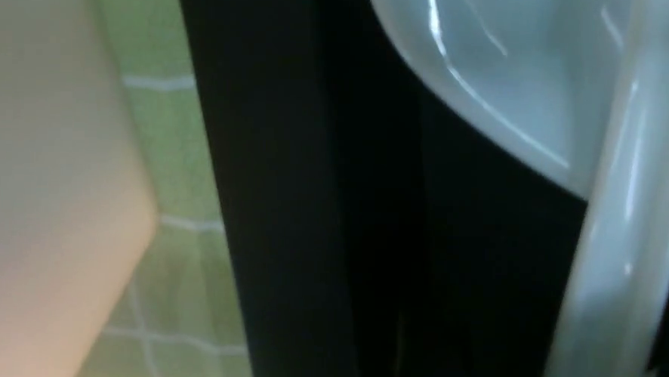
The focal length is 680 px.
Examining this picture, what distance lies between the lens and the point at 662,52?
106 mm

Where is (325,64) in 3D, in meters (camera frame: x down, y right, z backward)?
(-0.021, -0.002, -0.116)

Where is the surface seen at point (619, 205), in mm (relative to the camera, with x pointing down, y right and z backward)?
(3, 45, -112)

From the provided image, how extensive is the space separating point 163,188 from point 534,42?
10.2 cm

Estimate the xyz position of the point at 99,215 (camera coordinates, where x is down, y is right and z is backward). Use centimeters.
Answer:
(0.6, -5.6, -16.1)

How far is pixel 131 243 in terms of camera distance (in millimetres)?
174

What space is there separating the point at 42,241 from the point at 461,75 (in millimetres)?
92

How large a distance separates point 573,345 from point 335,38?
2.60 inches

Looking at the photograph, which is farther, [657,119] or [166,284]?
[166,284]

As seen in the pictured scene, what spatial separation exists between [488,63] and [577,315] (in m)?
0.045

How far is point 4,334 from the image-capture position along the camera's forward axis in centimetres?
13.1

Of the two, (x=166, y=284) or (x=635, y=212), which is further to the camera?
(x=166, y=284)

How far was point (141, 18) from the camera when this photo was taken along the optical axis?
15.5 centimetres

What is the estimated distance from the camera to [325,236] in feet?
0.434

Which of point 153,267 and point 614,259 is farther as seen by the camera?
point 153,267

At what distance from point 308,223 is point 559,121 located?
0.160 feet

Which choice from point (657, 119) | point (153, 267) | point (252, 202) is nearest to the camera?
point (657, 119)

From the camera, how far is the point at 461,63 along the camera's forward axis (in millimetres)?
117

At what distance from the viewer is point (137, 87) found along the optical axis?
16.4cm

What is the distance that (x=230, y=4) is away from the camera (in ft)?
0.377

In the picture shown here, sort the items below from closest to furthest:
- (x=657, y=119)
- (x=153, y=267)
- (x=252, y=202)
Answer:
1. (x=657, y=119)
2. (x=252, y=202)
3. (x=153, y=267)

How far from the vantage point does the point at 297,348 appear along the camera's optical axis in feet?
0.485

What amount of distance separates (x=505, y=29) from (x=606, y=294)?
0.153 feet
